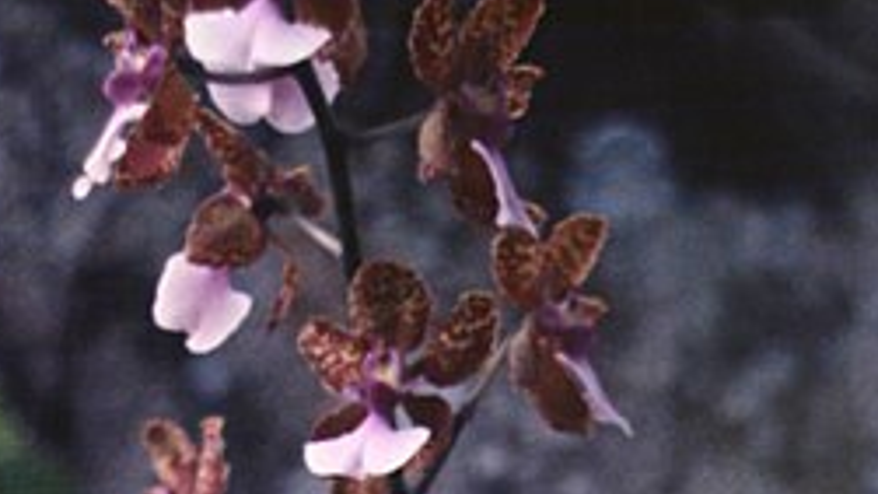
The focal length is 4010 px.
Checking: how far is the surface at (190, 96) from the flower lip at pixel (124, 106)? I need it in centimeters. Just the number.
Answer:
1.1
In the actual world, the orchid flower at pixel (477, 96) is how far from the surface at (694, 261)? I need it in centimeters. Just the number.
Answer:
11.6
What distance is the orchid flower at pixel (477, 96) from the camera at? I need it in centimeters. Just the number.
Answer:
58.9
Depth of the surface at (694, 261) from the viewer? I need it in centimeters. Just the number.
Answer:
69.7
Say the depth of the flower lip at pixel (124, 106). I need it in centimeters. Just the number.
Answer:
59.2
